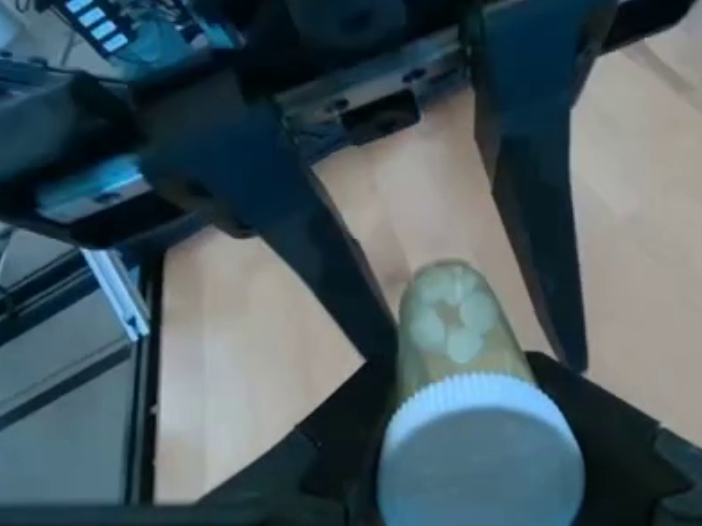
I'd like the distance from the camera to the white cap located at [482, 469].

roughly 72mm

If you measured from the camera, would the point at [607, 180] or the pale green medicine bottle located at [451, 340] be closer?

the pale green medicine bottle located at [451, 340]

what is the distance from camera to the point at [42, 268] minus the distance to the point at [184, 113]

roughly 555mm

If I'm looking through this camera, how far away is the point at [298, 237]?

roughly 133mm

The point at [81, 420] vs the point at [69, 255]: is the first one farther from the camera? True or false?

false

Estimate how far from the lens the point at [474, 225] is.

roughly 433mm

